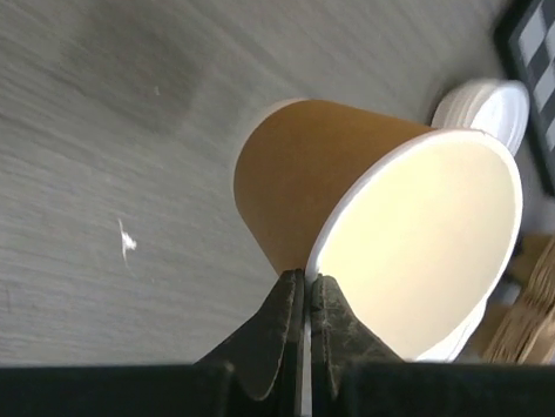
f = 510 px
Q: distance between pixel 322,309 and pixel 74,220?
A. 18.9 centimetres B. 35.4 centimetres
A. 18.9 centimetres
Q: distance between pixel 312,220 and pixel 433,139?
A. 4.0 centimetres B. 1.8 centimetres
A. 4.0 centimetres
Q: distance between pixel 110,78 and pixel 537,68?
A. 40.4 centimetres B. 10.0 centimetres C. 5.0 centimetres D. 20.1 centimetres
A. 40.4 centimetres
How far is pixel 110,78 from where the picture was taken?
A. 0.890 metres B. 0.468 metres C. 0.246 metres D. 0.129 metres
C. 0.246 metres
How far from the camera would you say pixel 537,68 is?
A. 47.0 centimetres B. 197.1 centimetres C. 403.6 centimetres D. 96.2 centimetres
A. 47.0 centimetres
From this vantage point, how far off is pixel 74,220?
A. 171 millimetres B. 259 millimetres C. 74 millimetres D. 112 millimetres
B. 259 millimetres
